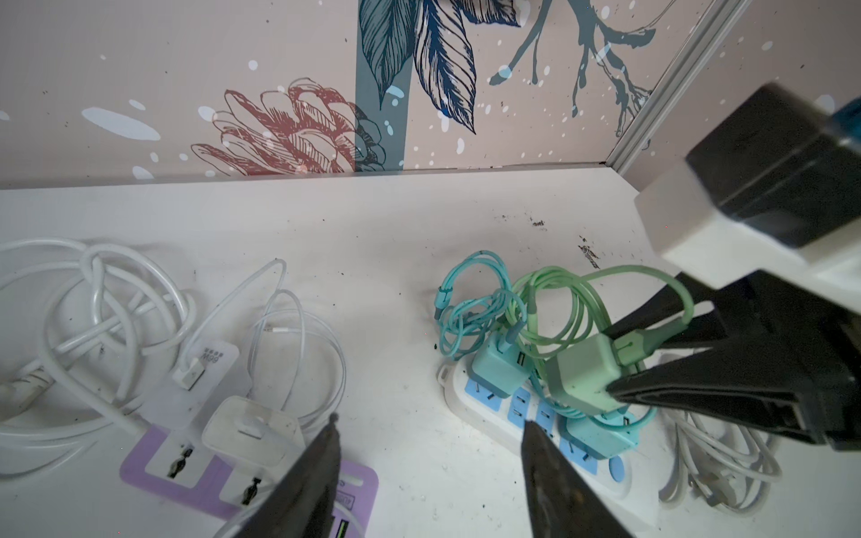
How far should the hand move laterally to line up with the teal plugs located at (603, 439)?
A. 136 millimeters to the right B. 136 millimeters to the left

A.

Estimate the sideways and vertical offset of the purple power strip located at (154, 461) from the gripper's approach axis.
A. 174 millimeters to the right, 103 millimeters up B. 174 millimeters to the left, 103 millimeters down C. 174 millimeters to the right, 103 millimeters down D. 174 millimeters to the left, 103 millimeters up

B.

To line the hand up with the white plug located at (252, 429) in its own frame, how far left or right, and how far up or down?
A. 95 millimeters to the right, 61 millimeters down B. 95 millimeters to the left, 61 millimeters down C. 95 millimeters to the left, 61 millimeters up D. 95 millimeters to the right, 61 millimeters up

B.

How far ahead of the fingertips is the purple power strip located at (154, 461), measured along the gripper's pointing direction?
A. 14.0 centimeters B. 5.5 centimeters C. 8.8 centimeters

B.

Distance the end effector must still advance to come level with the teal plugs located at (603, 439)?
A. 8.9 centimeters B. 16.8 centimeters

A.

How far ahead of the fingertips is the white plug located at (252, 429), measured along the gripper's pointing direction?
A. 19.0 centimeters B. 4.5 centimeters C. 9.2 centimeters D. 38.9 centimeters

B.

